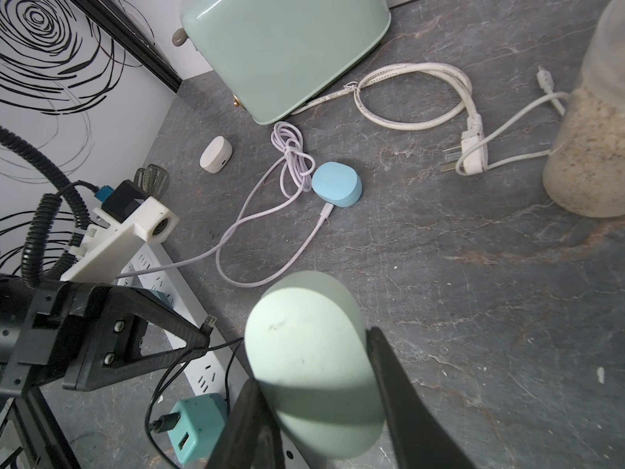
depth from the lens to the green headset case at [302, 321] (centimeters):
8
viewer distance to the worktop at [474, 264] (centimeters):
23
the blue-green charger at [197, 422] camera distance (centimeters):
24
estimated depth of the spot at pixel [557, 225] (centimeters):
21
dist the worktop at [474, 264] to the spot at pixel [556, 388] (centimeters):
9
